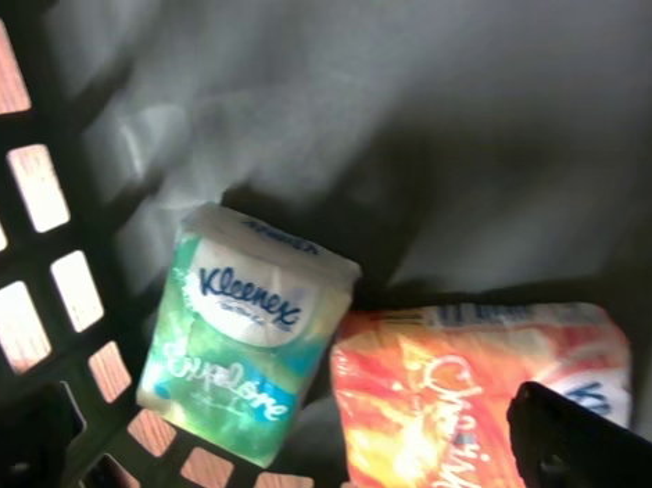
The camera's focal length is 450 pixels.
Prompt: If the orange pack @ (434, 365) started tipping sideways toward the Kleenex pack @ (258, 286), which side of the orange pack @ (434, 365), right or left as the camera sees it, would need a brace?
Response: left

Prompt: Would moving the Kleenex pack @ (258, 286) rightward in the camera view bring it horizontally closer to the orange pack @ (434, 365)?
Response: yes

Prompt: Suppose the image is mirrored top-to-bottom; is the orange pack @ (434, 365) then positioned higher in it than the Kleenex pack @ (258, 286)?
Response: yes

